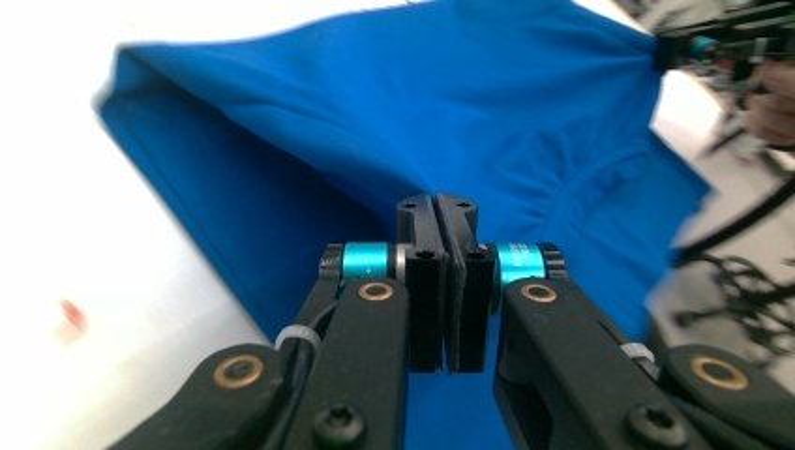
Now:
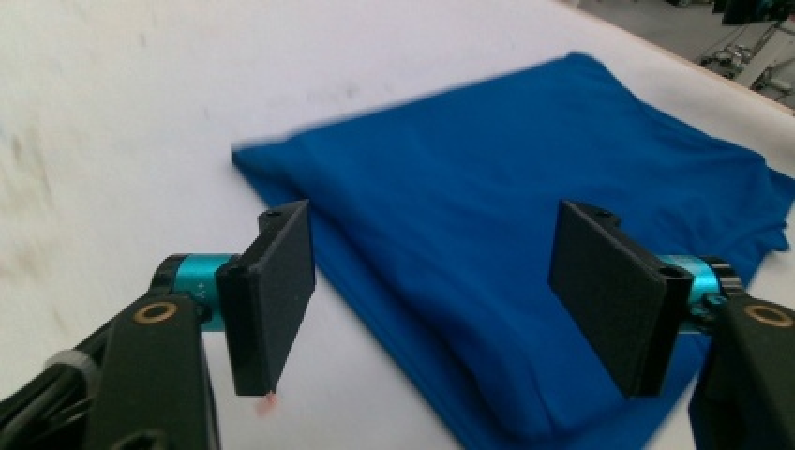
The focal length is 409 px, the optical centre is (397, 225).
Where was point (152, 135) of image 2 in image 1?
out of view
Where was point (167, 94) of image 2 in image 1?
out of view
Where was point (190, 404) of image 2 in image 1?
on the gripper
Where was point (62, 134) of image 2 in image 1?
out of view
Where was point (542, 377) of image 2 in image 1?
hidden
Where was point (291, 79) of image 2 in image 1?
out of view
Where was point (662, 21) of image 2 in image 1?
out of view
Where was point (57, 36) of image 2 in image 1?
out of view
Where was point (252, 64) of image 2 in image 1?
out of view
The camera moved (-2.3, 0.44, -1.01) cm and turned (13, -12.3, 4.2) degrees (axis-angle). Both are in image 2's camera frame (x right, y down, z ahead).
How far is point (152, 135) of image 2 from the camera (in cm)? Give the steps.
Match in image 1: out of view, so can't triangulate
Depth: about 21.7 cm
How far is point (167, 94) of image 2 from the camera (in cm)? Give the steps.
Match in image 1: out of view, so can't triangulate
Depth: about 24.5 cm
